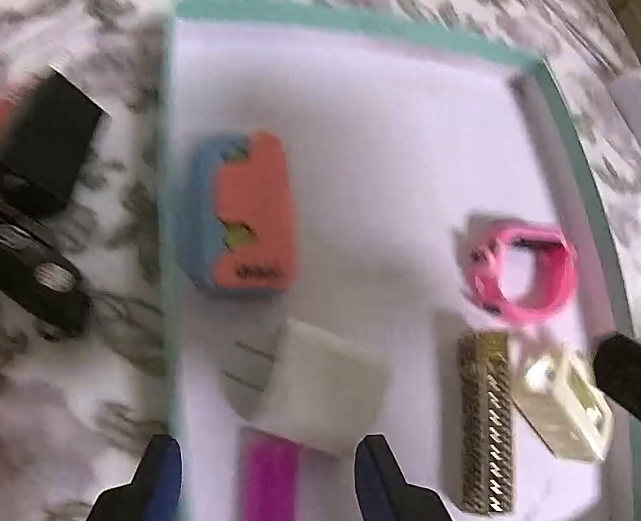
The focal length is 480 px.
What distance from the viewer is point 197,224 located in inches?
7.13

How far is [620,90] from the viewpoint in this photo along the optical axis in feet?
1.123

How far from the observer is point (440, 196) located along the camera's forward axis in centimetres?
24.0

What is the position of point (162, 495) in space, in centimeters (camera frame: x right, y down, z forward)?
(-3.3, 4.9, 8.8)

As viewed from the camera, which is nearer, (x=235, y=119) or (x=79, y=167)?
(x=79, y=167)

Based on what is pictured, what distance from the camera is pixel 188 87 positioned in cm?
22.2

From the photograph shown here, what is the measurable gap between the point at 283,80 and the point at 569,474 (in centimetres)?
25.3

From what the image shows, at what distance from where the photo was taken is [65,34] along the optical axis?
0.218 metres

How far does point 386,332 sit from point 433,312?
27 millimetres

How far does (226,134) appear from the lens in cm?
19.6

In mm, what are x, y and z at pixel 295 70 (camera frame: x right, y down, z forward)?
(-11, -102, 244)

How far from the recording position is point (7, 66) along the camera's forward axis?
0.664 ft

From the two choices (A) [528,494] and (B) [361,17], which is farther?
(B) [361,17]

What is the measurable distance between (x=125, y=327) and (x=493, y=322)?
169 mm

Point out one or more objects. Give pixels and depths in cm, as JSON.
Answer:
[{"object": "black charger", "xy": [40, 144], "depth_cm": 15.7}, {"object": "cream hair clip", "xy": [566, 405], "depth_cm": 18.4}, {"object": "white charger", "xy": [316, 394], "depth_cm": 16.0}, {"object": "black toy car", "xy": [29, 269], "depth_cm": 14.4}, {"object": "teal-rimmed white tray", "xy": [589, 195], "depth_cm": 24.9}, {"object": "orange-and-blue case", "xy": [243, 214], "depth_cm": 18.4}]

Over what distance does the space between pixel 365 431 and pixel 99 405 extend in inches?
3.97

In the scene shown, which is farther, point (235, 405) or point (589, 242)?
point (589, 242)

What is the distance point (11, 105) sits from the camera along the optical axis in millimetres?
173
